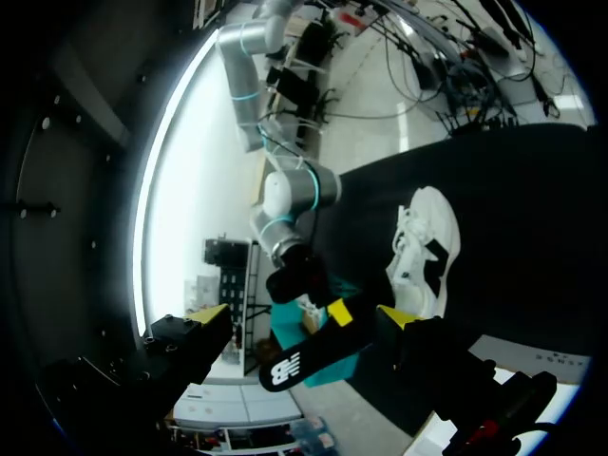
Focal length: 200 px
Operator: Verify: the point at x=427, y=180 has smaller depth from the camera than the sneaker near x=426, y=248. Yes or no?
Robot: No.
